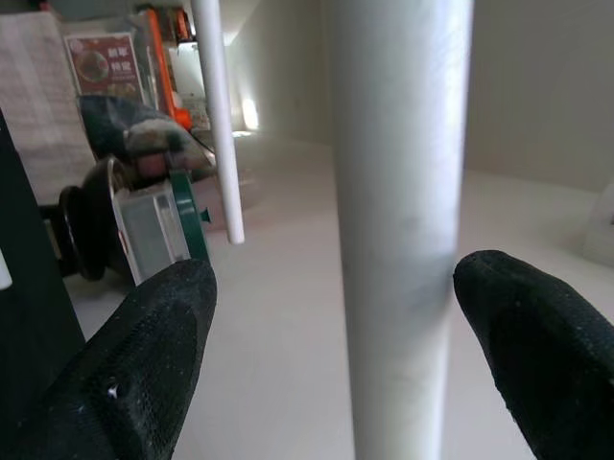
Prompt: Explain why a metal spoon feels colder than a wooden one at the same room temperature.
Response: Metal conducts heat away from your hand faster than wood does.

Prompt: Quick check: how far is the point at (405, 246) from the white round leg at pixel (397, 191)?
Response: The vector from the point at (405, 246) to the white round leg at pixel (397, 191) has a length of 1.5 cm.

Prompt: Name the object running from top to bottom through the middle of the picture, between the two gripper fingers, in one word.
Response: Pole

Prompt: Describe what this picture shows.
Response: Two black gripper fingers are on either side of a thick white pole, with a thinner white rod and a clutter of packages and other items at the upper left against a pale background.

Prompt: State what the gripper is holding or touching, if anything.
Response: The gripper is open and doesn't appear to be holding anything.

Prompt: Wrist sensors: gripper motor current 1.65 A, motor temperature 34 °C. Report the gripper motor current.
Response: 1.65 A

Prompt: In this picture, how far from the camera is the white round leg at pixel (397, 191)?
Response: The camera sees the white round leg at pixel (397, 191) at a depth of 8.4 cm.

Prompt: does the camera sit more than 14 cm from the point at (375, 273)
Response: nope

